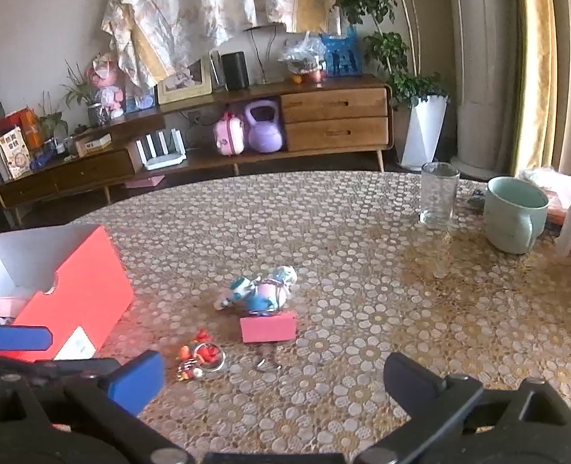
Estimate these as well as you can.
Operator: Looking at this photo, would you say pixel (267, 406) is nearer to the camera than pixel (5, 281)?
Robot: Yep.
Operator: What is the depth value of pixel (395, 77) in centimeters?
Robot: 151.4 cm.
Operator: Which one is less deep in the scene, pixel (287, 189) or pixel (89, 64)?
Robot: Pixel (287, 189).
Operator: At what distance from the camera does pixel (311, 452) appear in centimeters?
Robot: 22.6 cm.
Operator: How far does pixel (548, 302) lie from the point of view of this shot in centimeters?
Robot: 30.7 cm.
